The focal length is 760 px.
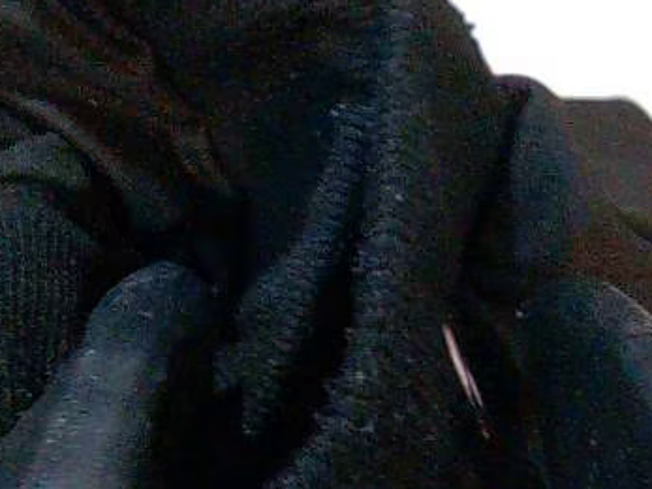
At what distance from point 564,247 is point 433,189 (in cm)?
2.9

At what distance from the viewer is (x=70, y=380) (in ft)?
0.23

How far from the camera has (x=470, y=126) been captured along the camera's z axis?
4.03 inches

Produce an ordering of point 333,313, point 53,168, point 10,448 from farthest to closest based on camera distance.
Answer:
point 53,168, point 333,313, point 10,448

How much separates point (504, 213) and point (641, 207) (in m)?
0.04

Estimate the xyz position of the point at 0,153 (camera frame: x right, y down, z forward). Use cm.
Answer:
(-4.7, -1.3, 11.2)

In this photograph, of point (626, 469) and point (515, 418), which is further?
point (515, 418)

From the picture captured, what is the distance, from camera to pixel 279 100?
10.5cm

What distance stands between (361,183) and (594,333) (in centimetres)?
3.0

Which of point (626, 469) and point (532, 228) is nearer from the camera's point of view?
point (626, 469)

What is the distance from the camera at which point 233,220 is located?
12.1 cm

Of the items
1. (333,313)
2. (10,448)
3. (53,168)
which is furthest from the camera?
(53,168)

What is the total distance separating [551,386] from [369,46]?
47 millimetres

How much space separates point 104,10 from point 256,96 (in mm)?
24

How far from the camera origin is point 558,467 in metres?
0.09

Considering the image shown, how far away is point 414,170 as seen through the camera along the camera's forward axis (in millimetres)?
87

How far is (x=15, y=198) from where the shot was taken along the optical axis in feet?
0.34

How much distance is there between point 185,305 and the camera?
0.08 metres

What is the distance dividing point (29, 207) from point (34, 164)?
1.0 cm

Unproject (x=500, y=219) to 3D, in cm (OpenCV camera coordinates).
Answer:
(2.5, -0.3, 10.8)

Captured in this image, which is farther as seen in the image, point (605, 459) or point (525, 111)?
point (525, 111)

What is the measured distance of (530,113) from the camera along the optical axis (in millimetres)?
115

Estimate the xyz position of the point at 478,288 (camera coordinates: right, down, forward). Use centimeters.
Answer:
(2.1, 0.6, 10.6)
